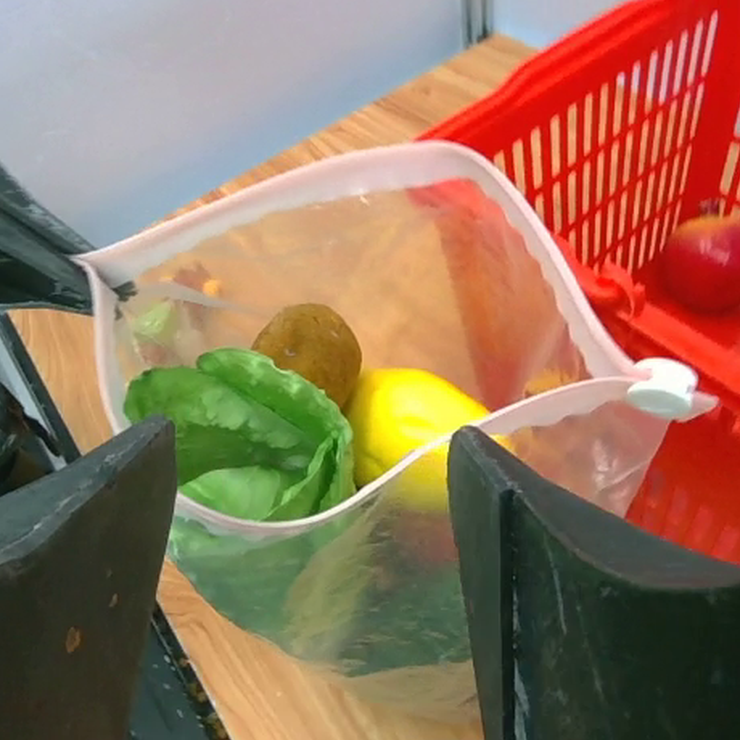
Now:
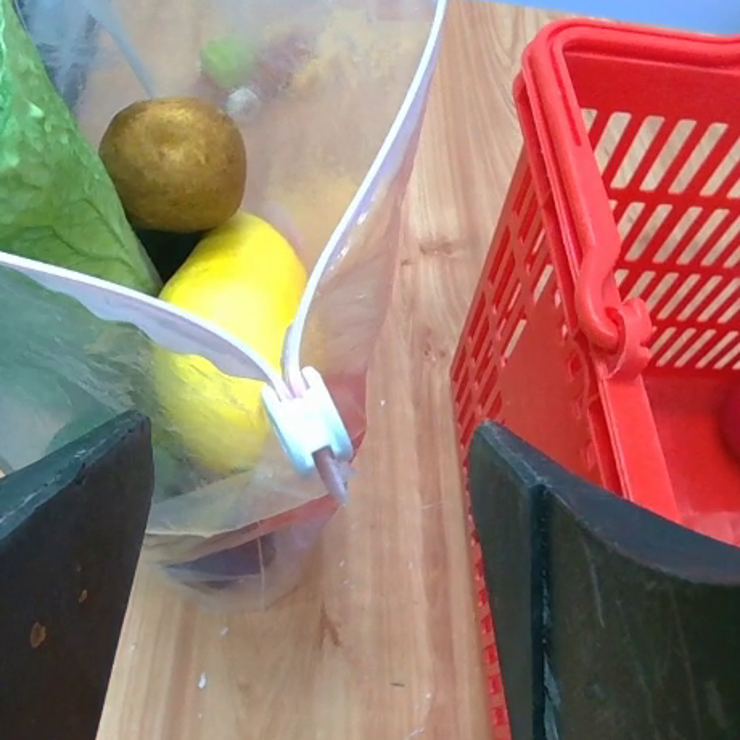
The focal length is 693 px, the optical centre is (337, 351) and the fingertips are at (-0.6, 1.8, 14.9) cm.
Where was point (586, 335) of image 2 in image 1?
[598, 303]
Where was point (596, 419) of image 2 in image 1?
[642, 343]
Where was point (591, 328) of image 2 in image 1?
[597, 299]
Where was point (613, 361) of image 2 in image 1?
[627, 306]
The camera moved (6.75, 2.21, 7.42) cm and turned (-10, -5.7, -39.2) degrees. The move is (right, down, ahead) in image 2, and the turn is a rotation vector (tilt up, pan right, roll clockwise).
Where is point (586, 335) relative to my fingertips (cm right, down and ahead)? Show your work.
In image 1: (598, 303)
Lens distortion: small
Without the rotation = (598, 303) rotated by (10, 5.7, 39.2) degrees = (687, 394)
Shift in x = 687 - 586 = 101 px
Pixels from centre = 687 - 337 = 350 px
Depth = (focal length * move right - pixels from centre * move ahead) / shift = (693 * 6.75 - 350 * 7.42) / 101 = (4677.75 - 2597) / 101 = 2080.75 / 101 = 20.6 cm
Right of the camera = (x - centre x) * depth / focal length = (586 - 337) * 20.6 / 693 = 7.4 cm
Down from the camera = (y - centre y) * depth / focal length = (335 - 351) * 20.6 / 693 = -0.5 cm
Offset = (right, down, depth) - fingertips = (7.4, -0.5, 20.6) - (-0.6, 1.8, 14.9) = (8.0, -2.3, 5.7) cm
Between the fingers? no
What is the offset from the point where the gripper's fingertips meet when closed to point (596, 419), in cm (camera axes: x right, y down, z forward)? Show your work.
In image 1: (642, 343)
Lens distortion: small
Without the rotation = (642, 343) rotated by (10, 5.7, 39.2) degrees = (693, 454)
Shift in x = 693 - 596 = 97 px
Pixels from centre = 693 - 337 = 356 px
Depth = (focal length * move right - pixels from centre * move ahead) / shift = (693 * 6.75 - 356 * 7.42) / 97 = (4677.75 - 2641.52) / 97 = 2036.23 / 97 = 21.0 cm
Right of the camera = (x - centre x) * depth / focal length = (596 - 337) * 21.0 / 693 = 7.8 cm
Down from the camera = (y - centre y) * depth / focal length = (419 - 351) * 21.0 / 693 = 2.1 cm
Offset = (right, down, depth) - fingertips = (7.8, 2.1, 21.0) - (-0.6, 1.8, 14.9) = (8.4, 0.3, 6.1) cm
Between the fingers? no
